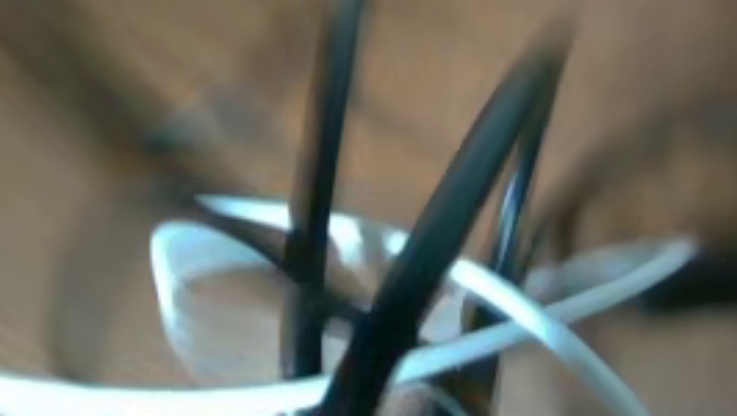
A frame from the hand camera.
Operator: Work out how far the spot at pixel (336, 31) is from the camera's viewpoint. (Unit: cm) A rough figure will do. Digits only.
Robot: 25
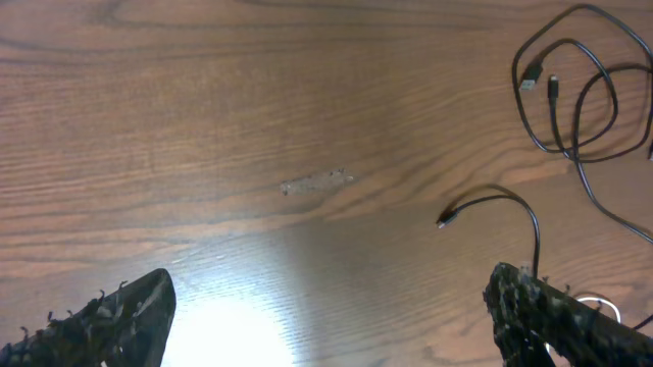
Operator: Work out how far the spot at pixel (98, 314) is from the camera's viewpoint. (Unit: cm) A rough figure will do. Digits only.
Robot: 7
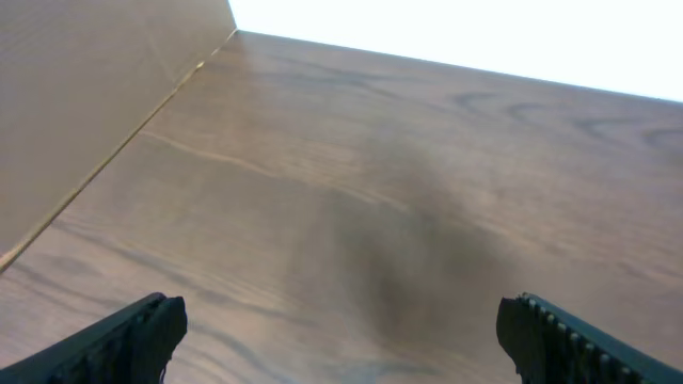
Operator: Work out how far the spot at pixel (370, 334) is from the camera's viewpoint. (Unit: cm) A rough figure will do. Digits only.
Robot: 40
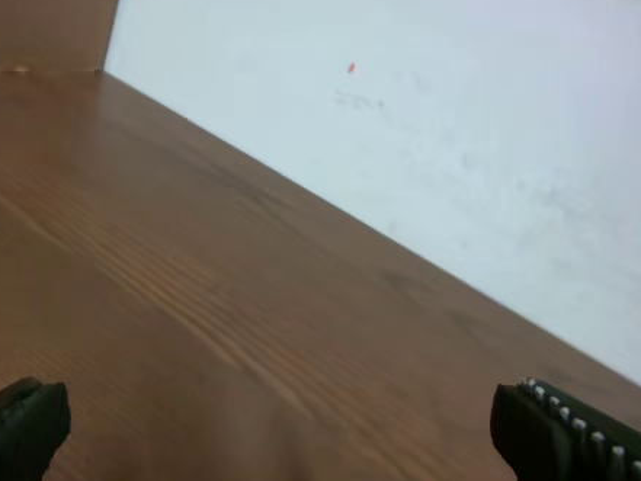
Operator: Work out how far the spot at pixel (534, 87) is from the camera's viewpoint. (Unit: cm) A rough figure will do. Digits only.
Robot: 53
